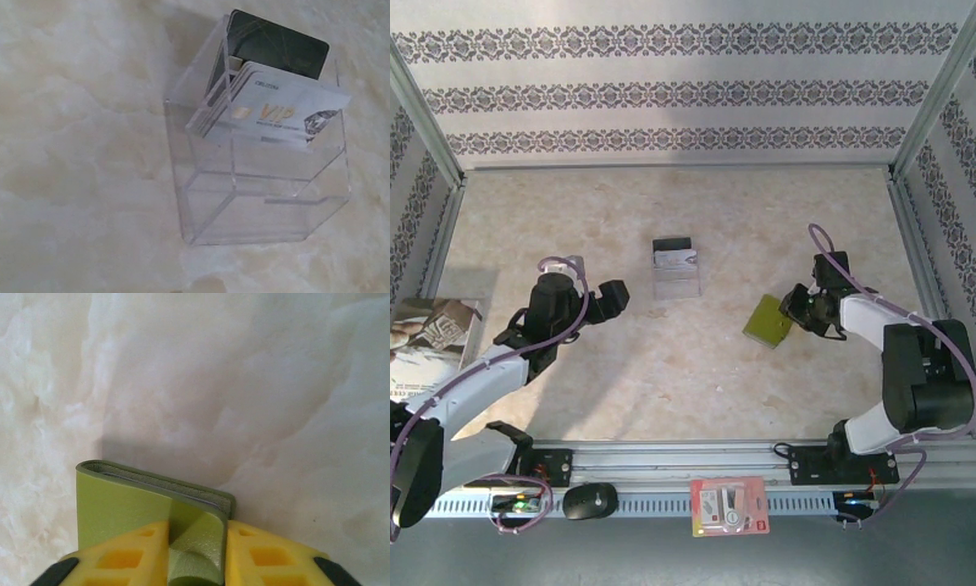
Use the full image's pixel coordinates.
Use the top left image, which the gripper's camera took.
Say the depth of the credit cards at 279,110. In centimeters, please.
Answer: 26.3 centimeters
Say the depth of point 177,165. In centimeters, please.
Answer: 26.2 centimeters
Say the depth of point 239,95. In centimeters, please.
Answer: 23.9 centimeters
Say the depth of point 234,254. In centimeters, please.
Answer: 26.3 centimeters
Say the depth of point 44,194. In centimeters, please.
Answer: 20.6 centimeters
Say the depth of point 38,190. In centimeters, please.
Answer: 20.4 centimeters
